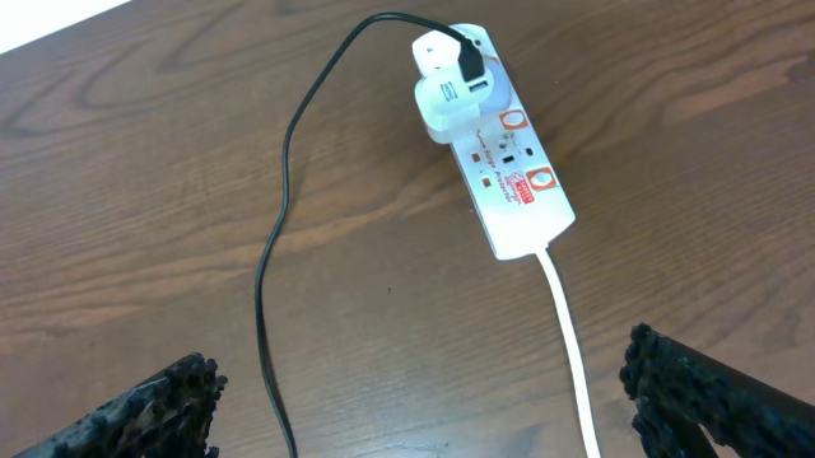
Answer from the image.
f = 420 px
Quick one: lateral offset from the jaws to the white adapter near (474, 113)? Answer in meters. 0.051 m to the right.
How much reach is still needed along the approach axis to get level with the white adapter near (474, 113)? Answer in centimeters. 24.1 cm ahead.
